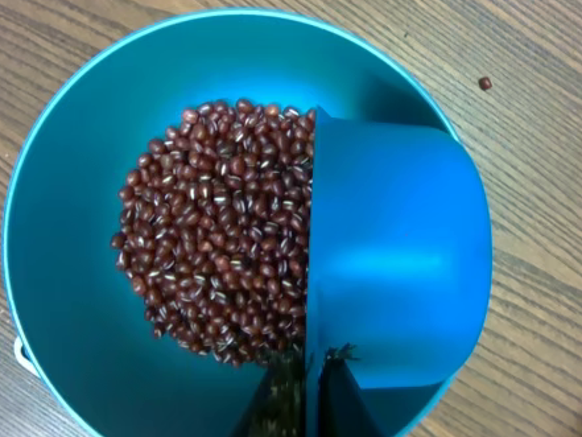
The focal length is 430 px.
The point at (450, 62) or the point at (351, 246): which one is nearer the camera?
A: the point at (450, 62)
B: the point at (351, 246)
B
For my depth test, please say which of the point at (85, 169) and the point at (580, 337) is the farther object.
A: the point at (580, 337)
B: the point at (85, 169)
A
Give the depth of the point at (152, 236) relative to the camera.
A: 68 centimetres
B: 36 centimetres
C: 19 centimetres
C
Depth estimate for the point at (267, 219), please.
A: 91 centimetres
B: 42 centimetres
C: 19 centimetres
C
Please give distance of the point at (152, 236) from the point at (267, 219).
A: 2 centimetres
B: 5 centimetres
B
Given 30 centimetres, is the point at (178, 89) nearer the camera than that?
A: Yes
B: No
A
